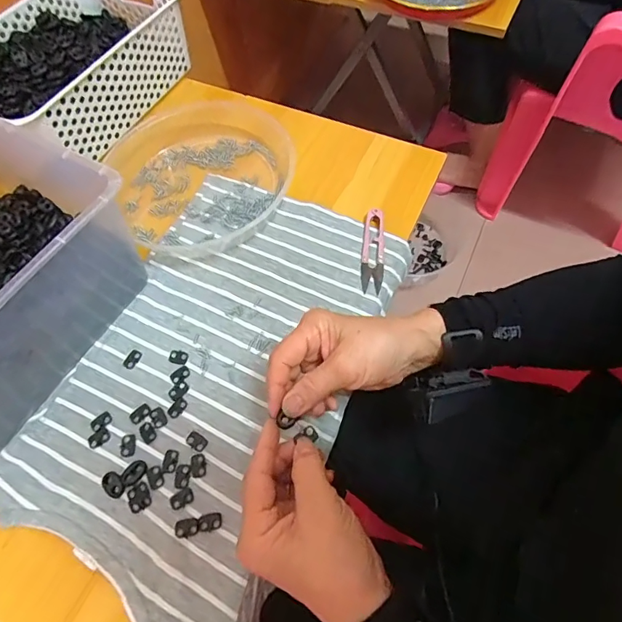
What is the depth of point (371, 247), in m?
0.466
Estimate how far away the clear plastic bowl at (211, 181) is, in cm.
53.8
